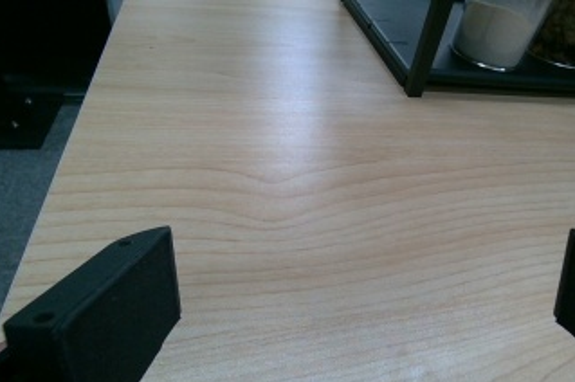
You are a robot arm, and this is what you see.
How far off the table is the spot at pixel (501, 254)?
About 0.000 m

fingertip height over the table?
About 0.038 m

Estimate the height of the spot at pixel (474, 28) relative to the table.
About 0.033 m

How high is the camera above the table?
About 0.122 m

